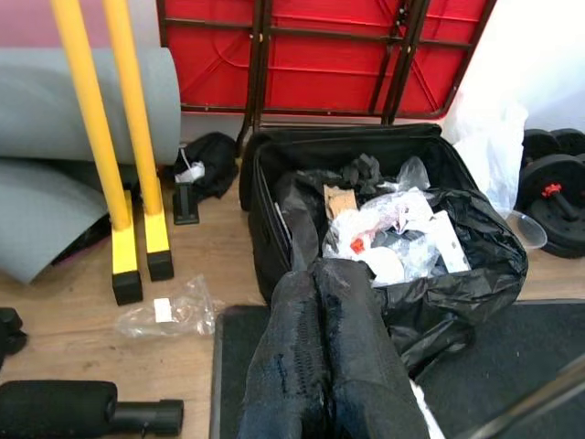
In camera coordinates, the spot at pixel [569, 240] has a depth of 104 centimeters.
In camera coordinates, the spot at pixel [177, 96] has a depth of 81 centimeters.
In camera coordinates, the spot at pixel [524, 330] has a depth of 85 centimeters.
In camera coordinates, the spot at pixel [123, 289] has a depth of 75 centimeters.
